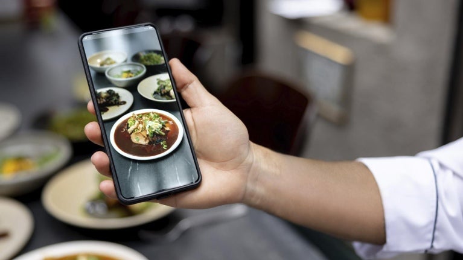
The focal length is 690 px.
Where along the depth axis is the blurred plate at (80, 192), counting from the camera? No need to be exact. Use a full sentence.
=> The blurred plate at (80, 192) lies at roughly 1.38 meters from the camera.
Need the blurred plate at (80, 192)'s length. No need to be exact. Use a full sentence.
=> At full length, the blurred plate at (80, 192) measures close to 0.24 meters.
